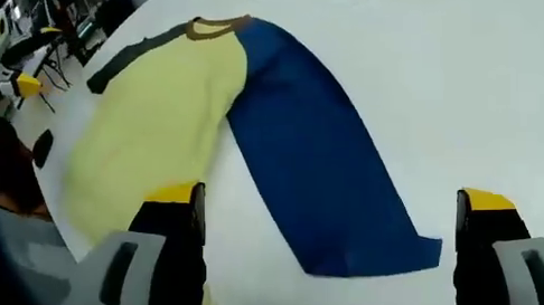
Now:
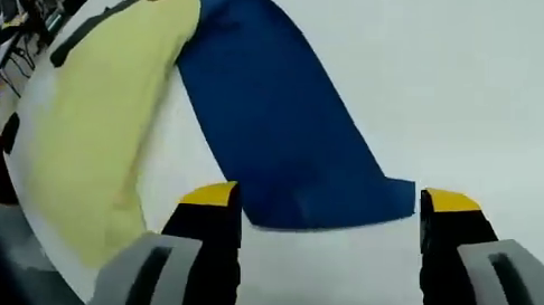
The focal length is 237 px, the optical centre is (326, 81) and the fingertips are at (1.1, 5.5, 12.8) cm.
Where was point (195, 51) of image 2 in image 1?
[244, 105]
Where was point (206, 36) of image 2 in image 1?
[254, 89]
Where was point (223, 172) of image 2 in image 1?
[277, 224]
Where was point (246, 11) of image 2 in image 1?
[293, 67]
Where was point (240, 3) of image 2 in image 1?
[285, 57]
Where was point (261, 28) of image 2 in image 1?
[305, 83]
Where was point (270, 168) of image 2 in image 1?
[319, 224]
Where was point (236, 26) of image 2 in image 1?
[283, 81]
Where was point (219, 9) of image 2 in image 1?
[267, 64]
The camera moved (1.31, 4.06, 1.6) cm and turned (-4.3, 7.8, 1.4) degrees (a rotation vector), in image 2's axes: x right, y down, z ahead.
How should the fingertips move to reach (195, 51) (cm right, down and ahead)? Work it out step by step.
Same point in image 1: (244, 105)
Lens distortion: too large to triangulate
Depth: about 21.3 cm
Right of the camera: about -13.3 cm
Down from the camera: about -3.0 cm
From the fingertips = (right, down, depth) - fingertips = (-13.3, -3.0, 21.3) - (1.1, 5.5, 12.8) = (-14.4, -8.5, 8.5) cm
Is that point where the fingertips would close? no
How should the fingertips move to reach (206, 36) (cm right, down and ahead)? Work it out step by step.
Same point in image 1: (254, 89)
Lens distortion: too large to triangulate
Depth: about 22.5 cm
Right of the camera: about -12.7 cm
Down from the camera: about -4.8 cm
From the fingertips = (right, down, depth) - fingertips = (-12.7, -4.8, 22.5) - (1.1, 5.5, 12.8) = (-13.8, -10.3, 9.7) cm
Is that point where the fingertips would close? no
